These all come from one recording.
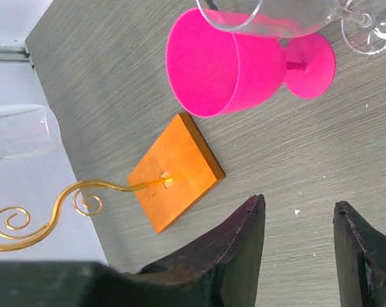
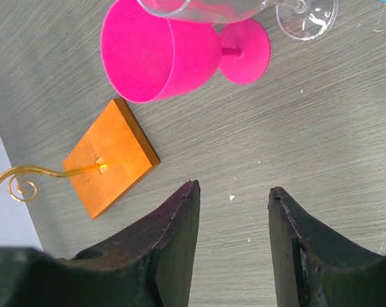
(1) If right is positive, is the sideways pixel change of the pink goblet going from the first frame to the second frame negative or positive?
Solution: negative
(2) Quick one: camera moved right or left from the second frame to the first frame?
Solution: left
